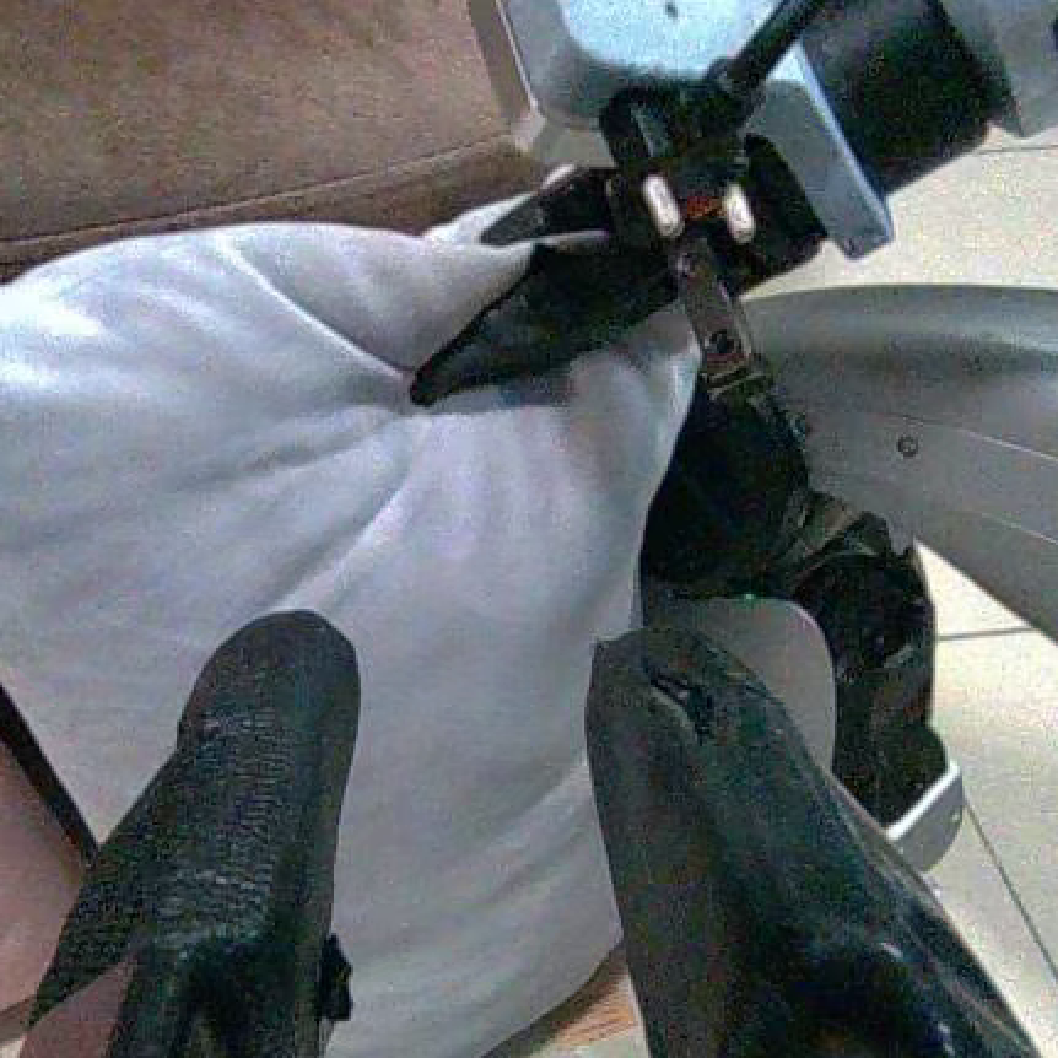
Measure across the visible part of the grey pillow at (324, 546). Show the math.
Real size: about 19.9 cm
Endpoints: (44, 747), (591, 356)
Size in pixels = sqrt((591 - 44)^2 + (747 - 356)^2) = 672 px
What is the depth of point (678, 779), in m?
0.074
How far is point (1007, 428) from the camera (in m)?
0.261
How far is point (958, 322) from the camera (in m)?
0.272
